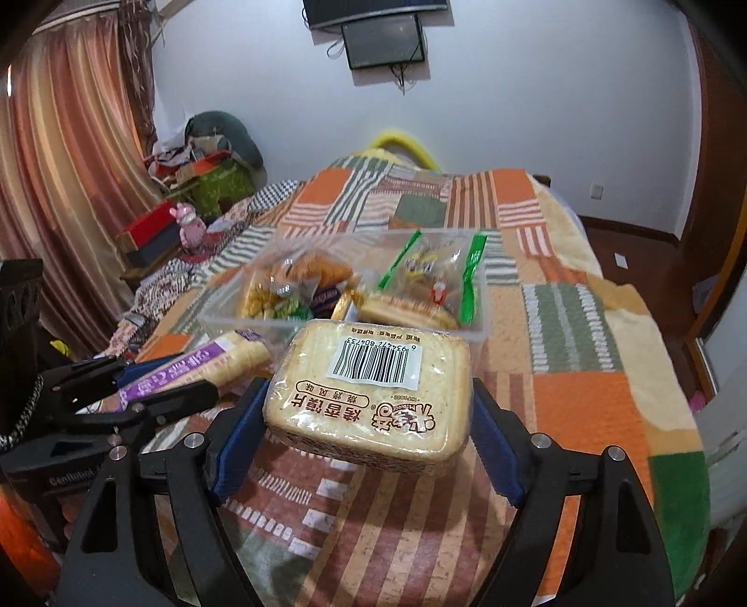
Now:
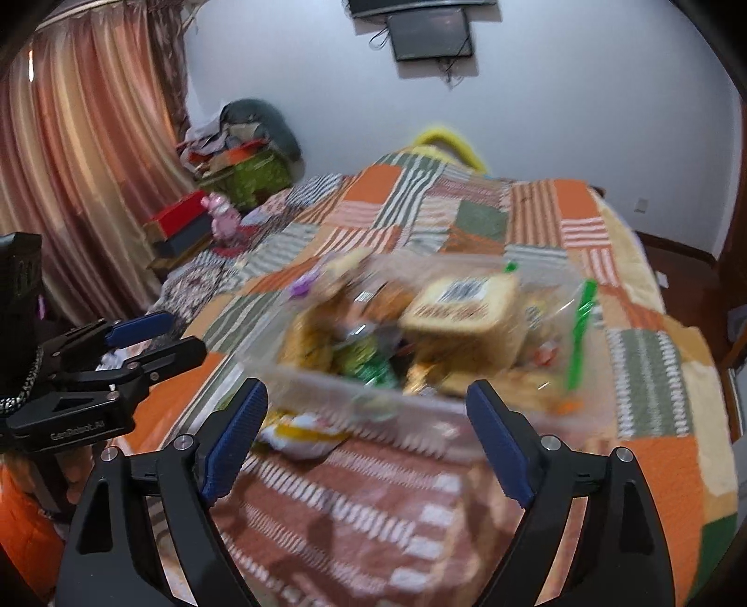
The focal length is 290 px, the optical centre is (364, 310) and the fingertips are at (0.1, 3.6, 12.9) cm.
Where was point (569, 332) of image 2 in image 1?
[460, 275]
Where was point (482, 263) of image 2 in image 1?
[400, 235]
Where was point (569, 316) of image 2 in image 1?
[459, 263]
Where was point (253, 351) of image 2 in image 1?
[211, 312]
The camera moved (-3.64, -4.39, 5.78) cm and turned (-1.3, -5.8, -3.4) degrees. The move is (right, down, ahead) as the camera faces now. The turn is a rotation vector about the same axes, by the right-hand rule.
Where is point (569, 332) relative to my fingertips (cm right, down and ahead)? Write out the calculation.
Match in image 1: (460, 275)
Lens distortion: too large to triangulate
Depth ≈ 16.1 cm
Right of the camera ≈ 14.0 cm
Down from the camera ≈ 1.5 cm
Offset = (right, down, depth) − fingertips = (14.0, 1.5, 16.1) − (0.1, 3.6, 12.9) = (13.9, -2.1, 3.2) cm
Would closing now pinch that exact spot? no
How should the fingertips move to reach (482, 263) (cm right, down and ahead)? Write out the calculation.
Match in image 1: (400, 235)
Lens distortion: too large to triangulate
Depth ≈ 24.0 cm
Right of the camera ≈ 10.5 cm
Down from the camera ≈ -4.2 cm
Offset = (right, down, depth) − fingertips = (10.5, -4.2, 24.0) − (0.1, 3.6, 12.9) = (10.4, -7.8, 11.1) cm
Would closing now pinch that exact spot? no
